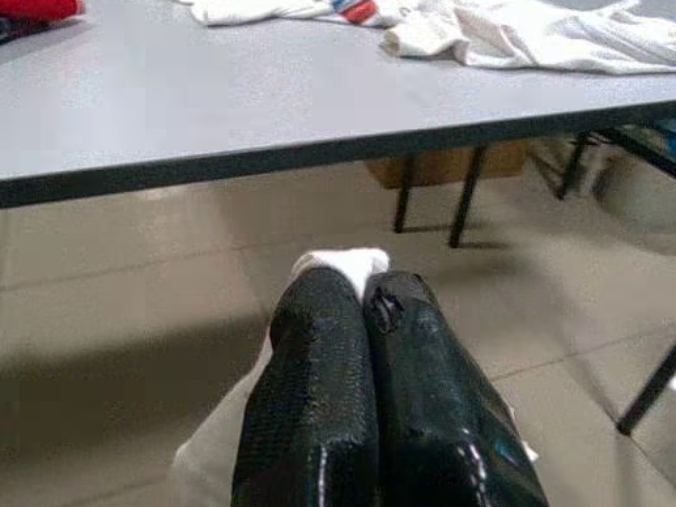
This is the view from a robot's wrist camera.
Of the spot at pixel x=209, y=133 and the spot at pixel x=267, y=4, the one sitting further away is the spot at pixel x=267, y=4.
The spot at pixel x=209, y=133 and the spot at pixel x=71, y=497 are 78cm apart.
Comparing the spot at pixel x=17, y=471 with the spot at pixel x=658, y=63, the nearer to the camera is the spot at pixel x=658, y=63.
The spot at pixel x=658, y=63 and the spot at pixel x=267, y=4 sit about 35cm from each other.
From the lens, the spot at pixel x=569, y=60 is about 43cm away.
